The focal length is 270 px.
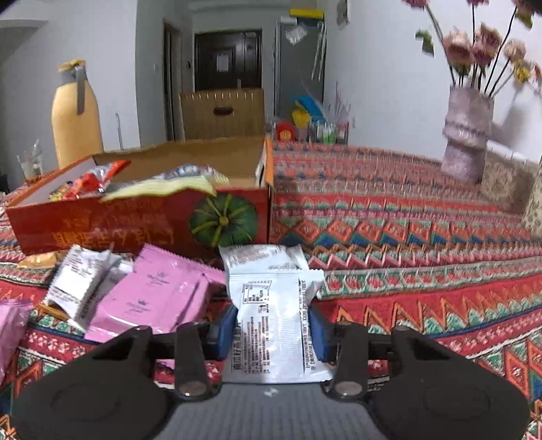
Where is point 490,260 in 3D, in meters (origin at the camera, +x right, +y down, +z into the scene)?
(0.262, 0.039, 0.233)

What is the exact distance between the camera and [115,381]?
4.7 centimetres

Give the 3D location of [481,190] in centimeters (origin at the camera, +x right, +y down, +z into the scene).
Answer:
(45.9, -8.1, 44.2)

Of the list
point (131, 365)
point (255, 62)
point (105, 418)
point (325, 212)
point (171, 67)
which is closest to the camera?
point (105, 418)

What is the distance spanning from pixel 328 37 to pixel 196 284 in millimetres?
3028

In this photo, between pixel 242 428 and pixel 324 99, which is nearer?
pixel 242 428

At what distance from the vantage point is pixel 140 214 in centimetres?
20.7

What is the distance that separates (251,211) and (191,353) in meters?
0.149

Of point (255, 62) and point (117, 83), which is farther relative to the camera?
point (255, 62)

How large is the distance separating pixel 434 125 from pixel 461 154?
413 mm

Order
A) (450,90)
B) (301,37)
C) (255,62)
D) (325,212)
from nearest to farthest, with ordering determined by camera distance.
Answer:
(325,212) → (450,90) → (301,37) → (255,62)

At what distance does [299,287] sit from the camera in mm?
140

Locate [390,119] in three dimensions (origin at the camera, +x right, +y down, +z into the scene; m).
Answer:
(0.614, -0.540, 1.217)

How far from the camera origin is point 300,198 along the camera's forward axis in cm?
36.1

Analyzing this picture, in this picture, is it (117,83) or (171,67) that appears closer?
(117,83)

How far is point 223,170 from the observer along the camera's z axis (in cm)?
42.1

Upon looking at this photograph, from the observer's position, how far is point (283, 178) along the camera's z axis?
0.438 metres

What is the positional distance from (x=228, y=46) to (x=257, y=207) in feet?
15.920

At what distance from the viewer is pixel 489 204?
1.314 ft

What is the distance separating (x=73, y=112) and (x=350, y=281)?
68.3cm

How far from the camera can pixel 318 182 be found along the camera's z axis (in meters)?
0.421

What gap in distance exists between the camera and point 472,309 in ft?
0.554

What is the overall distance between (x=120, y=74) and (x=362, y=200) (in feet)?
9.482
